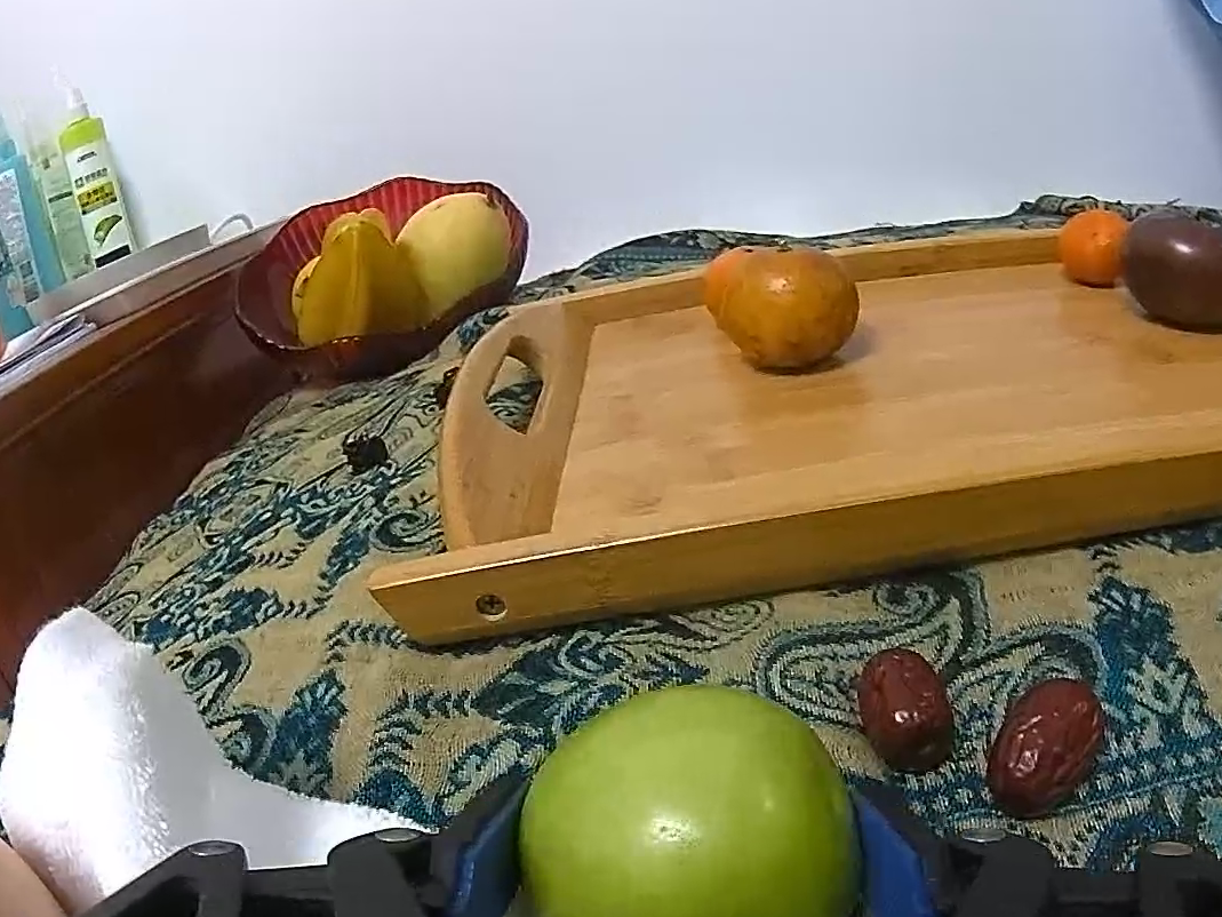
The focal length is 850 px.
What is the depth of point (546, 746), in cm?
19.4
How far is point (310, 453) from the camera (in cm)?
40.1
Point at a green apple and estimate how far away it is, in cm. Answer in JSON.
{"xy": [689, 842], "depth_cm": 11.2}
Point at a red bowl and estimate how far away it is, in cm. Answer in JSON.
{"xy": [278, 310], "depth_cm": 52.9}
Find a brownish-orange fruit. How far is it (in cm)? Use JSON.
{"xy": [792, 310], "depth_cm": 29.9}
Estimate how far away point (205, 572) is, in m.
0.311
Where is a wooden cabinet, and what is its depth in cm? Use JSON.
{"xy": [15, 464], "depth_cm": 34.0}
